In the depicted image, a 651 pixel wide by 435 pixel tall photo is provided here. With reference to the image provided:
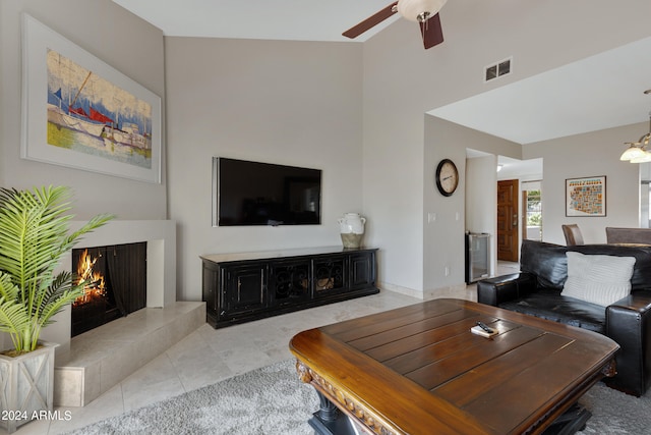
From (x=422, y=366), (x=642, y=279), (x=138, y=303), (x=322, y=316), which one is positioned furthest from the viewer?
(x=322, y=316)

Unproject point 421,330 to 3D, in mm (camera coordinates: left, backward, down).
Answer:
(-534, -1697, 627)

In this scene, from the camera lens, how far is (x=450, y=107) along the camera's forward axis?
3.74m

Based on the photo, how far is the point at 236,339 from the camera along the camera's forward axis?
107 inches

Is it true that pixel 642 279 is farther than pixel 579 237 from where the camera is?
No

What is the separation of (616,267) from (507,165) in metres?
4.55

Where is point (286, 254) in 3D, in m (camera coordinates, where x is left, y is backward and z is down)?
(0.46, -3.62, 0.43)

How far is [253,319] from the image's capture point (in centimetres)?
319

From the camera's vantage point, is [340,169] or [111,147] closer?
[111,147]

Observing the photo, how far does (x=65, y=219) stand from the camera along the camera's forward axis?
5.47 ft

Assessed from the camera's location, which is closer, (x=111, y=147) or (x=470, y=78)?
(x=111, y=147)

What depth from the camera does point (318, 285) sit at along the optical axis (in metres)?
3.79

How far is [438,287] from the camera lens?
4.18m

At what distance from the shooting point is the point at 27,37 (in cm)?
201

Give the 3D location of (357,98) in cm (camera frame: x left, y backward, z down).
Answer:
(-50, -482, -188)

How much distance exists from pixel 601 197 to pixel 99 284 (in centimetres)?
654

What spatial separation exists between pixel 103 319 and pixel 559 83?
185 inches

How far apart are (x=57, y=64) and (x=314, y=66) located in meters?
2.97

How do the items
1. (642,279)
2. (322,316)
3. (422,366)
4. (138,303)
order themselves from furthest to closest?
(322,316) → (138,303) → (642,279) → (422,366)

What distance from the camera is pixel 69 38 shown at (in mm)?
2332

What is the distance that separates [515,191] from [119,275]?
7.94 m

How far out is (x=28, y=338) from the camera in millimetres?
1642

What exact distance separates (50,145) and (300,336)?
217cm
